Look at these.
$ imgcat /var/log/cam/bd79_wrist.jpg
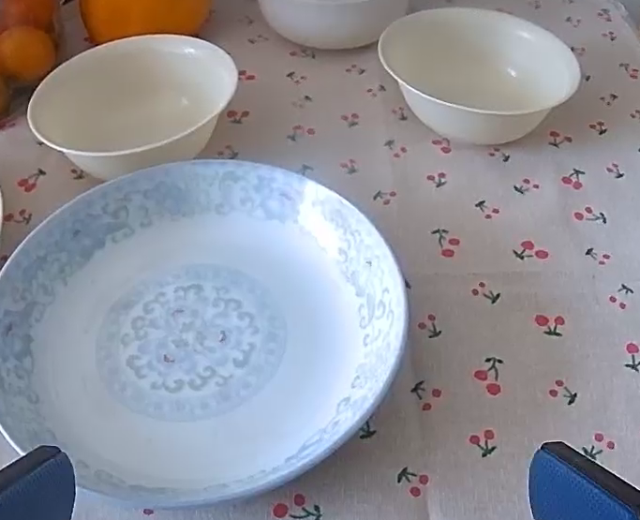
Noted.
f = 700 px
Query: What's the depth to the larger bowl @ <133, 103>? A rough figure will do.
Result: It's about 0.41 m away.
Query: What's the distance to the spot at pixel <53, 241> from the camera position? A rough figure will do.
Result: Depth: 0.31 m.
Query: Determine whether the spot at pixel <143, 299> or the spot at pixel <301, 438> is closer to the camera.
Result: The spot at pixel <301, 438> is nearer the lens.
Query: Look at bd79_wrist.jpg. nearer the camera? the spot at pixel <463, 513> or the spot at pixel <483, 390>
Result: It's the spot at pixel <463, 513>.
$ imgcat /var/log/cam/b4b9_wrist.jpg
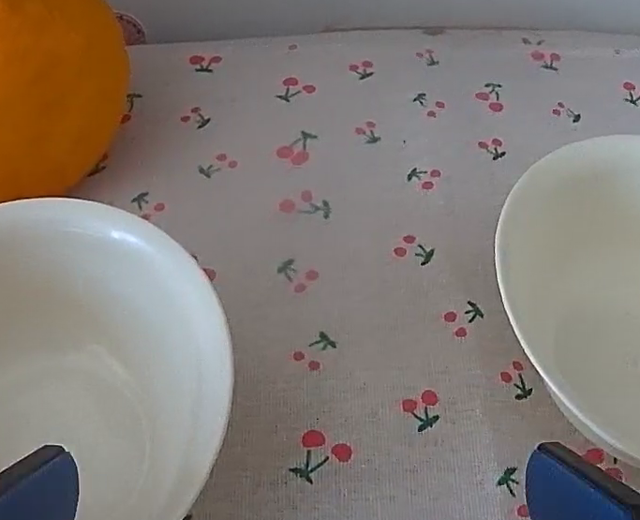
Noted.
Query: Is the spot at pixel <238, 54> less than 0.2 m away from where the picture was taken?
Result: no
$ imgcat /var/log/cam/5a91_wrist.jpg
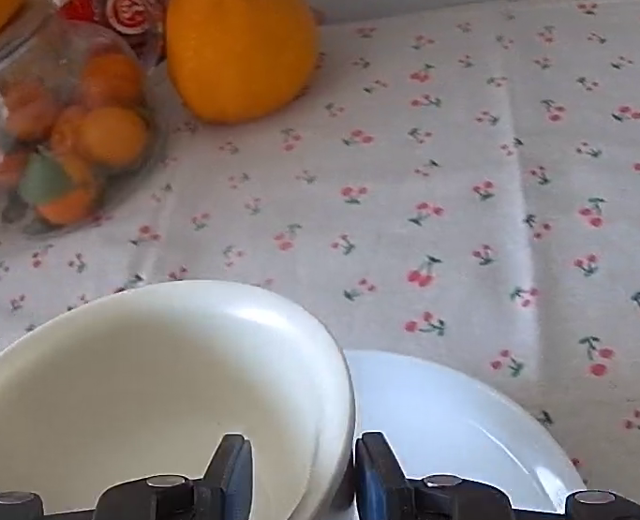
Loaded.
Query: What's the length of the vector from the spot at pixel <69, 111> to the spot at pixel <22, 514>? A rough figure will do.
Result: Estimated: 0.35 m.
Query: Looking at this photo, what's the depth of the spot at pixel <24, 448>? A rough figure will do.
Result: Around 0.17 m.
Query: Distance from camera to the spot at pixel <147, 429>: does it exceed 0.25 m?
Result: no
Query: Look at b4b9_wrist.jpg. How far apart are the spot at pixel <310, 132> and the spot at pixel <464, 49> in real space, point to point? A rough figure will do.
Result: roughly 0.09 m
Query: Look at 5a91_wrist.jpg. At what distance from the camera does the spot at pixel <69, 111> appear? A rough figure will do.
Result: Close to 0.39 m.
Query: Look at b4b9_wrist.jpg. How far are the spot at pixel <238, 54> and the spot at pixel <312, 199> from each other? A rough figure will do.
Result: About 0.10 m, straight-line.
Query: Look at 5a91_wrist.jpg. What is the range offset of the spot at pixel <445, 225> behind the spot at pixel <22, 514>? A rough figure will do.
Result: That's about 0.25 m.
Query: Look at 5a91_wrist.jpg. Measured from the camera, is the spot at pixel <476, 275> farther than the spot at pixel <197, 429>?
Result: yes
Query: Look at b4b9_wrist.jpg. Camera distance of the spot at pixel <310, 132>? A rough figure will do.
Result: About 0.27 m from the camera.
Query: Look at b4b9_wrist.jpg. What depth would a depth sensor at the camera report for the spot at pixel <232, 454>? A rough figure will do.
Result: Looks like 0.19 m.
